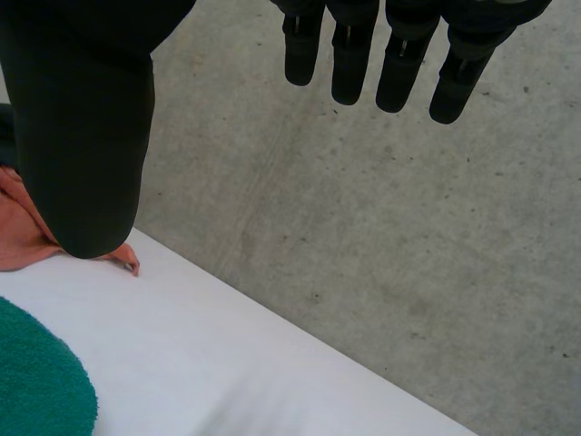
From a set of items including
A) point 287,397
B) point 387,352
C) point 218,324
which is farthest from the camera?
point 387,352

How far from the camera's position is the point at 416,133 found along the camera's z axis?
0.674 m

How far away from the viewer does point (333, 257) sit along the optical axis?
723 mm

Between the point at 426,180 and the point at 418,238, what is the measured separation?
111 millimetres

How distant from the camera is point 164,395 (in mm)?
399

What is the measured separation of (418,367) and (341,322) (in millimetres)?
167

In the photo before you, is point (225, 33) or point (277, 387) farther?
point (225, 33)

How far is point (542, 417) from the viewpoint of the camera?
635 millimetres

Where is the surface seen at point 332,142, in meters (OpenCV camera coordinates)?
(0.091, -0.145, 0.715)

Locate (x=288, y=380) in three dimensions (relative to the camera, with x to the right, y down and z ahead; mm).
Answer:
(1, 250, 541)

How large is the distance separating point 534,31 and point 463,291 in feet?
1.560

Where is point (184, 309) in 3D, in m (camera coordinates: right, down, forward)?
(-0.170, 0.156, 0.591)

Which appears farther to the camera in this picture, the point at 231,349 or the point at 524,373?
the point at 524,373

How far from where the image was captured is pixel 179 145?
2.636ft

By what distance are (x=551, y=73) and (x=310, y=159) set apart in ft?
1.462

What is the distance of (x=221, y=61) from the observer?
2.525 feet

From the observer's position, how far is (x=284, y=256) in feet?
2.461

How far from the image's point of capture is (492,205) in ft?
2.115

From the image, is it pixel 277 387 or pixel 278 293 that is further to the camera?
pixel 278 293

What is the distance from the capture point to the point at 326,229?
0.725 meters

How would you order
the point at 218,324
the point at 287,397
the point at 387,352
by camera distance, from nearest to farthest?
the point at 287,397
the point at 218,324
the point at 387,352

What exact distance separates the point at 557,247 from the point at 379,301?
12.80 inches

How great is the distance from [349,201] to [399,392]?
0.379 meters
